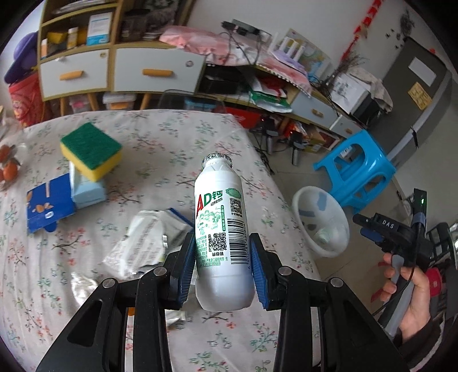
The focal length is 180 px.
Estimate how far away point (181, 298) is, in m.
0.065
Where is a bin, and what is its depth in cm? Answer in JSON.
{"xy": [303, 200], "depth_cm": 42.2}
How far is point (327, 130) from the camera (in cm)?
112.9
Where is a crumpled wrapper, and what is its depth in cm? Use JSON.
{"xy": [143, 237], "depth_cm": 17.3}
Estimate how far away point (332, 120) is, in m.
1.035
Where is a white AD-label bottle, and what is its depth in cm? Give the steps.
Pixel: (219, 206)
Edge pixels: (194, 233), (248, 231)
Size in pixels = √((248 − 194)² + (233 − 231)²) = 54 px
Real size ≈ 3.5 cm
Distance from the camera = focal length × real size ÷ size in pixels = 180 × 3.5 ÷ 54 = 11.7 cm
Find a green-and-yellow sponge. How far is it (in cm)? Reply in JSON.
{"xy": [90, 150], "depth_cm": 17.1}
